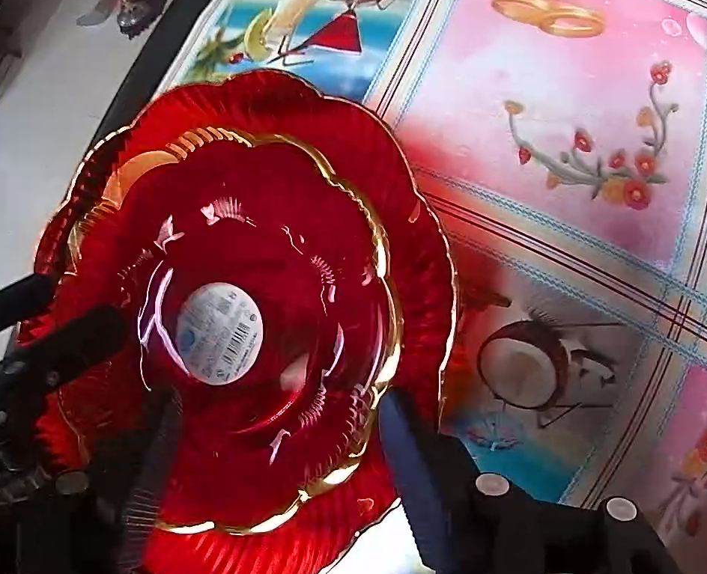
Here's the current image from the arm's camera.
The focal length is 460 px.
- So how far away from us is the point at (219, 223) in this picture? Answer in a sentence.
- The point at (219, 223) is at a depth of 7.6 in.
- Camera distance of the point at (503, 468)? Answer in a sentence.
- The photo places the point at (503, 468) at a depth of 5.9 in.
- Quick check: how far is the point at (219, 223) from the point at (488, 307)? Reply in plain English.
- Straight-line distance, the point at (219, 223) to the point at (488, 307): 4.6 in.
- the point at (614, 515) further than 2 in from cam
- Yes
